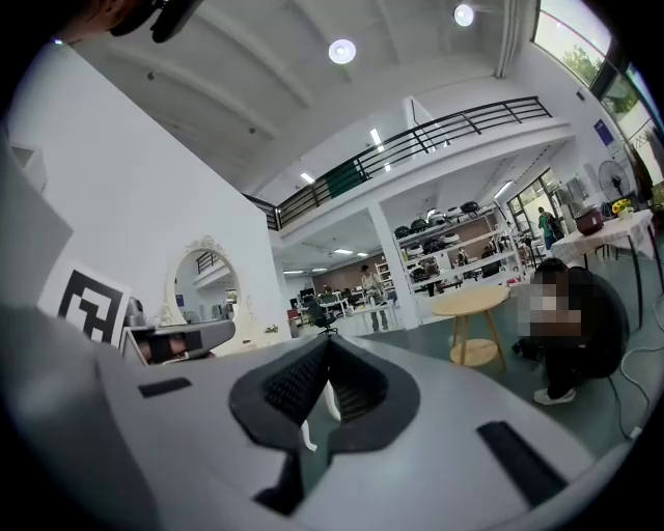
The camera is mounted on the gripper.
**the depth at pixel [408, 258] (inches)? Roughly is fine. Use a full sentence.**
From the lens, pixel [408, 258] is about 102 inches away.

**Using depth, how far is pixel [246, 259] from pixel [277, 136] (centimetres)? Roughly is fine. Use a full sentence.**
The real-world distance between pixel [246, 259] and pixel [277, 136] is approximately 424 centimetres.

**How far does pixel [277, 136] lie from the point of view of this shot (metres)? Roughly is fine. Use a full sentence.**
The z-distance from the camera to pixel [277, 136] is 3.57 metres.

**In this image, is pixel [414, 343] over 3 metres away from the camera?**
No.

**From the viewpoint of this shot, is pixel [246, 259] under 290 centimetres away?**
Yes.

